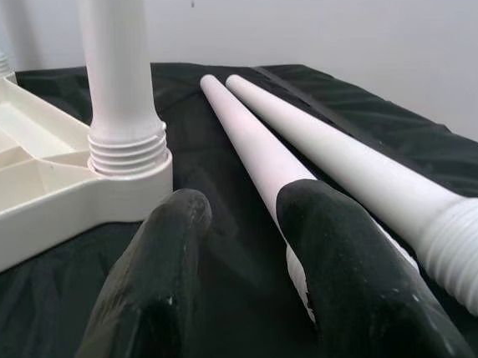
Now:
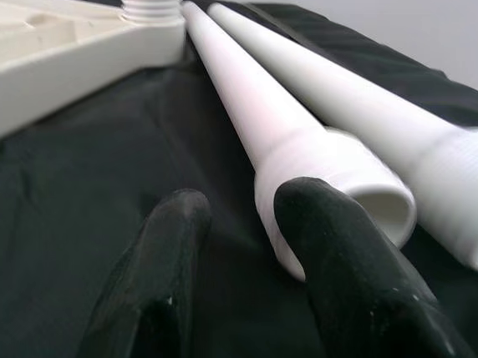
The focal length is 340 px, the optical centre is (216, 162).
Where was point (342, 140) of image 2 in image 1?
hidden
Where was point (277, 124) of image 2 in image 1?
hidden
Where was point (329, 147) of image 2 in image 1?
hidden
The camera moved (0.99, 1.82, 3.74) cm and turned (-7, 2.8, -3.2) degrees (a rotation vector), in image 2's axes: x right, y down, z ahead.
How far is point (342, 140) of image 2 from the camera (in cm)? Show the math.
In image 1: hidden, so can't triangulate
Depth by eye ≈ 11.5 cm
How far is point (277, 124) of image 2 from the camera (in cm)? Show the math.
In image 1: hidden, so can't triangulate
Depth by eye ≈ 13.7 cm
